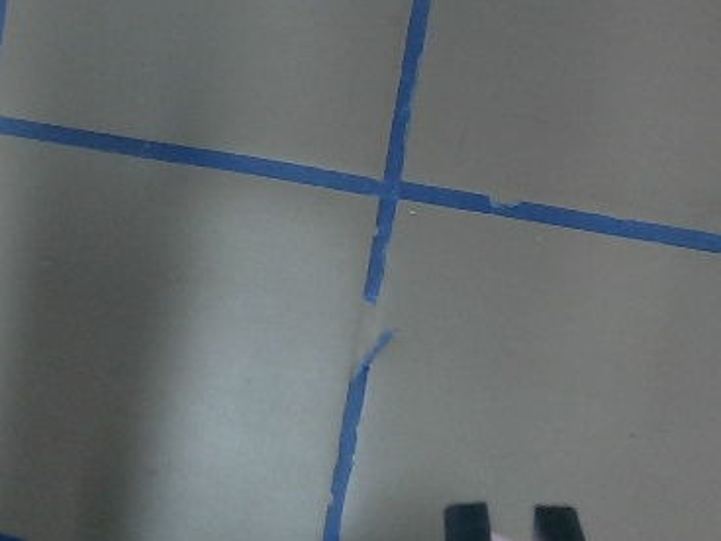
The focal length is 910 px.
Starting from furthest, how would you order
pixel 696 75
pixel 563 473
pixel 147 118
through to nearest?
pixel 147 118, pixel 563 473, pixel 696 75

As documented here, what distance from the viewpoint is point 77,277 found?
1.765 ft

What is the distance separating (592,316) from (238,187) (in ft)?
0.685

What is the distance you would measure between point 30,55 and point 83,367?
0.594ft

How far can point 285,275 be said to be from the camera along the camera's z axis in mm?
513

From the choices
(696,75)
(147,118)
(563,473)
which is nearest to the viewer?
(696,75)

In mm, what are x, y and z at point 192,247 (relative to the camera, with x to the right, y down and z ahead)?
(-94, -13, 523)

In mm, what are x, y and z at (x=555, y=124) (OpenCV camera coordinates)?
(105, -78, 477)

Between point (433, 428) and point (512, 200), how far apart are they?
0.133 metres

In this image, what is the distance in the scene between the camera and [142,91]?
1.711ft

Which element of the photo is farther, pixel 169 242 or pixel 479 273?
pixel 169 242

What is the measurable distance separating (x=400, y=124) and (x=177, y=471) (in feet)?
0.770

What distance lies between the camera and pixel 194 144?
0.518 m

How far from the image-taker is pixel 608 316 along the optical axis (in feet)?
1.571

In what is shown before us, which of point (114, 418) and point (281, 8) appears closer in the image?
point (281, 8)

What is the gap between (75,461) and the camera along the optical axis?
1.794 ft

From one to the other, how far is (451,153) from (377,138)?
0.138ft

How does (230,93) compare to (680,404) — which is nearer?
(680,404)

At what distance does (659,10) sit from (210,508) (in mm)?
371

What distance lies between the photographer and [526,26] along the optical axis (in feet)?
1.560

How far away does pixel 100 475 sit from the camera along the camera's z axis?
544 mm

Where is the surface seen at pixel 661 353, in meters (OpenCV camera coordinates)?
(0.161, 0.045, 0.475)

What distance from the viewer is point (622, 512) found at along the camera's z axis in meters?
0.486
